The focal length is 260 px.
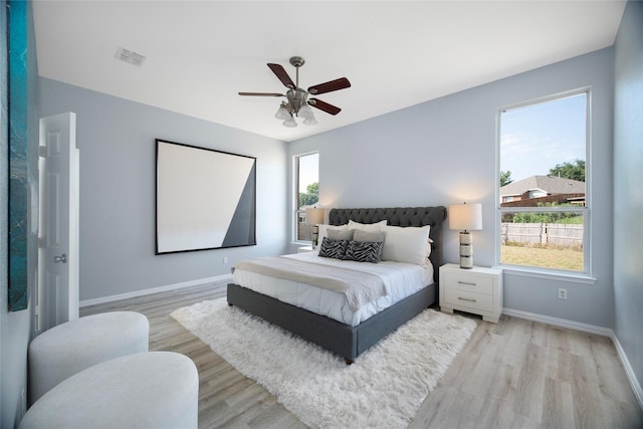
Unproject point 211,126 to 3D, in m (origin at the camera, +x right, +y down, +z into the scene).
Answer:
(-1.95, -1.57, 4.60)

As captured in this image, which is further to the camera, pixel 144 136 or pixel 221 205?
pixel 221 205

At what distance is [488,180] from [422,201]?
0.88 metres

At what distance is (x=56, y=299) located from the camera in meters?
1.82

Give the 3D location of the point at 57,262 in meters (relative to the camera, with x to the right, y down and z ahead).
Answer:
(-1.82, 0.33, 1.79)

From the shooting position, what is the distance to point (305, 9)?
211cm

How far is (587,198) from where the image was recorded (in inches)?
108

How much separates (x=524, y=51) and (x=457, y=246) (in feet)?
7.51

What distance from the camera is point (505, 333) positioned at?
2.65 meters

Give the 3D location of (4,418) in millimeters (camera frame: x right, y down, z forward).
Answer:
(-1081, 695, 883)

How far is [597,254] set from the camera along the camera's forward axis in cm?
262

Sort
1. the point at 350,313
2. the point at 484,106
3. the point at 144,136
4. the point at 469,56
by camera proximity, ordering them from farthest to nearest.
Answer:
the point at 144,136, the point at 484,106, the point at 469,56, the point at 350,313

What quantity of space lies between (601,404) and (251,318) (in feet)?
9.47

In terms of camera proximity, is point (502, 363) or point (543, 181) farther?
point (543, 181)

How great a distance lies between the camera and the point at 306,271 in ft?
8.52

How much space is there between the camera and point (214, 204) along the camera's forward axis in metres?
4.63

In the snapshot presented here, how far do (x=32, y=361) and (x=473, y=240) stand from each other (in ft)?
13.4

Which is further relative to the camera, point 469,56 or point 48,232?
point 469,56

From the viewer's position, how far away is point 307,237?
18.8 feet

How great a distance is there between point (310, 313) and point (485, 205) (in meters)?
2.59

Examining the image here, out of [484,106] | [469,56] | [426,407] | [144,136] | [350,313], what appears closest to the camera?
[426,407]

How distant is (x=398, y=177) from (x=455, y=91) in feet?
4.49

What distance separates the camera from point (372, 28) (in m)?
2.32
